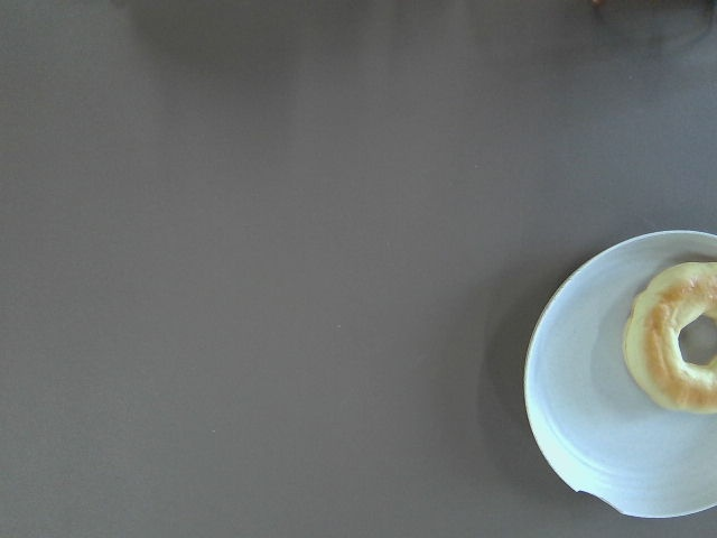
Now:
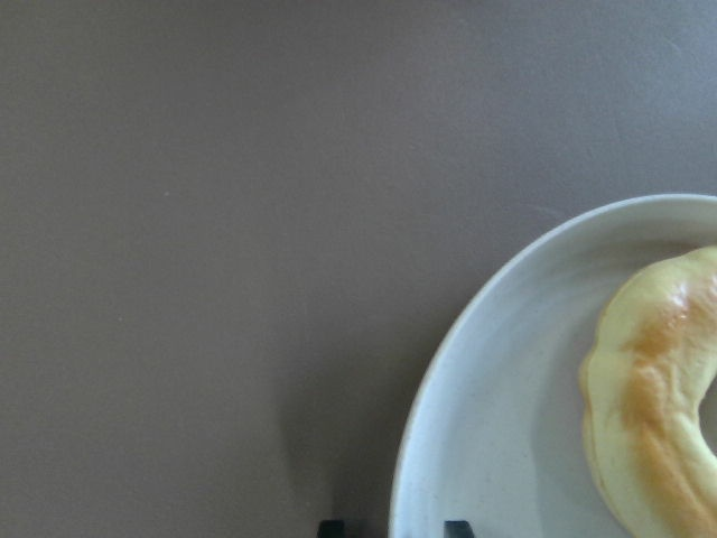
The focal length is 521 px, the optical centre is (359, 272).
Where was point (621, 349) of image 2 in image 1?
[656, 294]
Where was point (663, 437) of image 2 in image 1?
[659, 334]
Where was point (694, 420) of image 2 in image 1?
[676, 333]
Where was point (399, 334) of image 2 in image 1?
[557, 258]
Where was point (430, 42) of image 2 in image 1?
[621, 121]
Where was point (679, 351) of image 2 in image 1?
[682, 302]
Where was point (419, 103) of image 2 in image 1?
[604, 152]
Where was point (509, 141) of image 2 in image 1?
[642, 182]
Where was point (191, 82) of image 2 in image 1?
[502, 117]
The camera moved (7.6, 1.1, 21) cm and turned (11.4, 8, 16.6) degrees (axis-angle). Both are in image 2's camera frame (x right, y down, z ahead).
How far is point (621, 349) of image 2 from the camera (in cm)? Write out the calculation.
Match in image 1: (656, 294)
Lens distortion: small
Without the rotation = (656, 294) rotated by (-11.4, -8, -16.6) degrees = (579, 322)
Disparity in x = 579 - 621 = -42 px
Pixels from centre = 579 - 359 = 220 px
Depth = (focal length × move right - pixels from centre × move ahead) / disparity = (521 × 7.6 - 220 × 21) / (-42) = (3959.6 - 4620) / (-42) = -660.4 / (-42) = 15.7 cm
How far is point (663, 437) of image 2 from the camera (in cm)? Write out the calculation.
Match in image 1: (659, 334)
Lens distortion: small
Without the rotation = (659, 334) rotated by (-11.4, -8, -16.6) degrees = (595, 357)
Disparity in y = 357 - 437 = -80 px
Pixels from centre = 357 - 272 = 85 px
Depth = (focal length × move down - pixels from centre × move ahead) / disparity = (521 × 1.1 - 85 × 21) / (-80) = (573.1 - 1785) / (-80) = -1211.9 / (-80) = 15.1 cm
